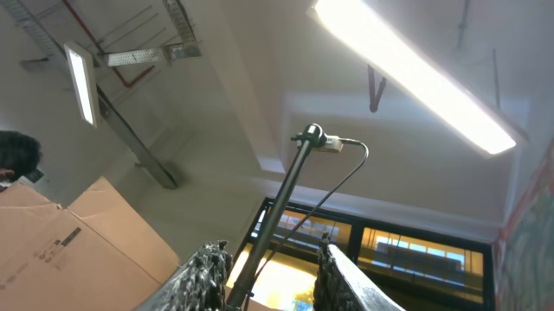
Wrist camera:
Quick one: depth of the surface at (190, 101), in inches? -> 149.1 inches
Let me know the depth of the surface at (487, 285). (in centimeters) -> 241.5 centimeters
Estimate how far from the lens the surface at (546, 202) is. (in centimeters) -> 160.7 centimeters
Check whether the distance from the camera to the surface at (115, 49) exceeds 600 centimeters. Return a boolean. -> False
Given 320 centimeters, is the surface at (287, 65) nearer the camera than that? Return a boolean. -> True
